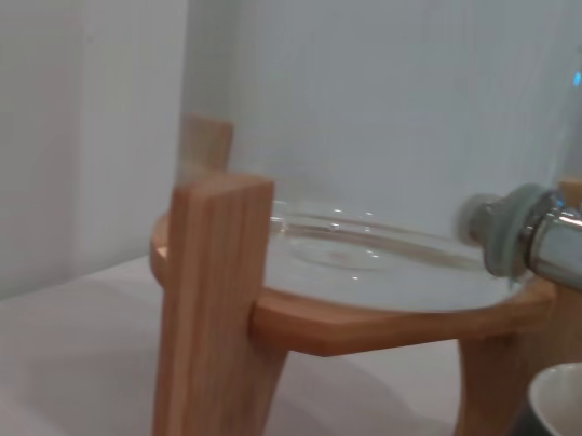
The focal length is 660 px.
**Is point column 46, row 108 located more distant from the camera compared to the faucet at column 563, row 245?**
Yep.

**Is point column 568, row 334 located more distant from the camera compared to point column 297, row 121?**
Yep.

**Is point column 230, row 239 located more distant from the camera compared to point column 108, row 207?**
Nope.

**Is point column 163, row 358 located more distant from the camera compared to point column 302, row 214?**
Nope.

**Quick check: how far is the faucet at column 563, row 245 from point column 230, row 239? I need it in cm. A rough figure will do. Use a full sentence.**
The segment joining the faucet at column 563, row 245 and point column 230, row 239 has a length of 10 cm.

